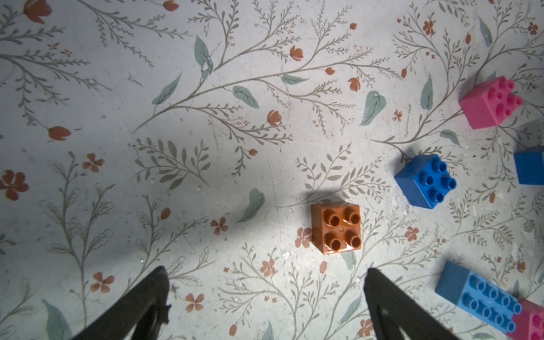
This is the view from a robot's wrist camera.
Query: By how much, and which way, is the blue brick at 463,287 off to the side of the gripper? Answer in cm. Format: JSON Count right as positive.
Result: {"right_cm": 16.7}
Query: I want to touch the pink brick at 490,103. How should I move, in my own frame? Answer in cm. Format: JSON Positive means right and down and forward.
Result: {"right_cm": 19.5, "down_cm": -6.1, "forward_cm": 11.4}
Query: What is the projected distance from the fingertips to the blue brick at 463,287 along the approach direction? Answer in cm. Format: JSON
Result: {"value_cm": 4.2}
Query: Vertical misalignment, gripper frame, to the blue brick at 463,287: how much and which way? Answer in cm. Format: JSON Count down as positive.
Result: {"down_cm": 7.2}
